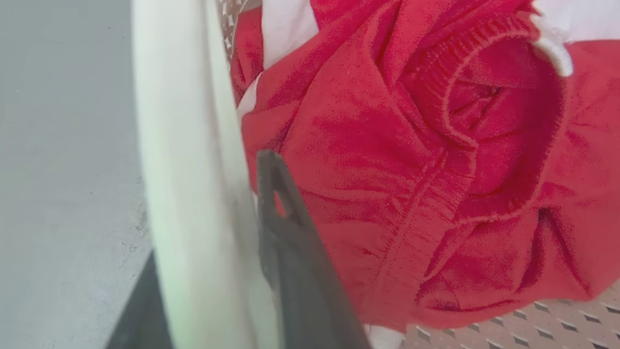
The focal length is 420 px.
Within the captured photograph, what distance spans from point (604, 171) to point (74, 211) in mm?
433

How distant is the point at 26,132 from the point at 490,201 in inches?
16.88

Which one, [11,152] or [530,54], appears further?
[11,152]

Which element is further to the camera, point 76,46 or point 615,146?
point 76,46

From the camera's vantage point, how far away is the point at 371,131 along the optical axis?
17.7 cm

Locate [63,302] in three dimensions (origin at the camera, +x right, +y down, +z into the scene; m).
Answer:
(-0.241, 0.127, 0.394)

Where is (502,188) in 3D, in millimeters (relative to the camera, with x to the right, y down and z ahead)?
(88, 6, 206)

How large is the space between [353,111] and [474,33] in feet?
0.204

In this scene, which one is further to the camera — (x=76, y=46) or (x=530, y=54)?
(x=76, y=46)

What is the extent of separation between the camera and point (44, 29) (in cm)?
40.2

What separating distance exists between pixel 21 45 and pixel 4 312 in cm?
28.2

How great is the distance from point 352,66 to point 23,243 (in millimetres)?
406

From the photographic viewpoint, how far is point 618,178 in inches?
8.44

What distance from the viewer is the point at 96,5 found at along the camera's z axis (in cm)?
41.2

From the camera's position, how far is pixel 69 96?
1.342 ft

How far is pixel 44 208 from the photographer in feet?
1.344

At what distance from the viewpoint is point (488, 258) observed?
216 mm

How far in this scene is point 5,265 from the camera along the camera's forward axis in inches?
15.91

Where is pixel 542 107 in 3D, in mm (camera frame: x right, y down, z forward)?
(103, -30, 199)

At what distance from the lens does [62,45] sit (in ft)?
1.332

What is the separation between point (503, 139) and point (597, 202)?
6.6 centimetres
